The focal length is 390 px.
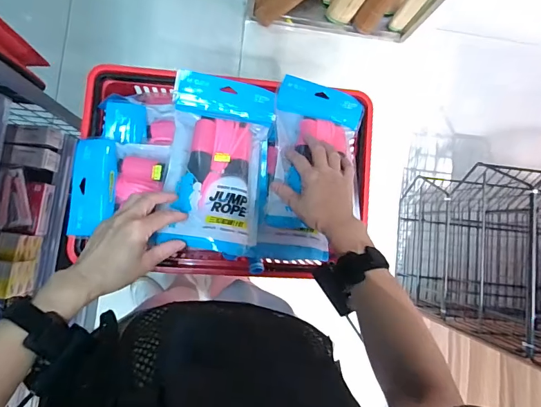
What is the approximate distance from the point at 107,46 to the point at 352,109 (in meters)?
1.126

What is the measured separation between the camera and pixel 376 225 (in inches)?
62.09

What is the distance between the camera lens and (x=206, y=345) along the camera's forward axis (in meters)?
0.352

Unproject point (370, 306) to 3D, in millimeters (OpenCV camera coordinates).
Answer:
(109, 112, 427)

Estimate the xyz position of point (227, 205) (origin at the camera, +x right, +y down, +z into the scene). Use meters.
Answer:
(-0.058, 0.002, 0.517)

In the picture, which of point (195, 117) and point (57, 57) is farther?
point (57, 57)

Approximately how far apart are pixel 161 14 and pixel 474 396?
1.544 m

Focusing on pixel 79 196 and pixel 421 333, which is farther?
pixel 79 196

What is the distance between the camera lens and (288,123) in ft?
2.084

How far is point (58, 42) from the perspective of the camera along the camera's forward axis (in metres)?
1.316

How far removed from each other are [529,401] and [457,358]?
241 millimetres

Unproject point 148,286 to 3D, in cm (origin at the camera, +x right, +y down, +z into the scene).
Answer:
(-42.4, 28.5, 133.6)

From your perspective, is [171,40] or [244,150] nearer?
[244,150]

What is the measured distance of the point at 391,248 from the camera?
1518 millimetres

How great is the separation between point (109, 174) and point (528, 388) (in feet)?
2.930

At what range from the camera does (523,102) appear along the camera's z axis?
5.388 feet

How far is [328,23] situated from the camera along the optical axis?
142.8cm

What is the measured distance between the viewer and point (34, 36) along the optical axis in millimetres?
1335

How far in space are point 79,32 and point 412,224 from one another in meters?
1.412

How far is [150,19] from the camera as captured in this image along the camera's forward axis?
4.598 ft

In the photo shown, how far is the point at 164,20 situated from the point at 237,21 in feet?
0.899

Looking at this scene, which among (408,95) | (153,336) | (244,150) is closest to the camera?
(153,336)

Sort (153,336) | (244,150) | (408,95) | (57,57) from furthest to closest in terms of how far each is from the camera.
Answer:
(408,95) → (57,57) → (244,150) → (153,336)
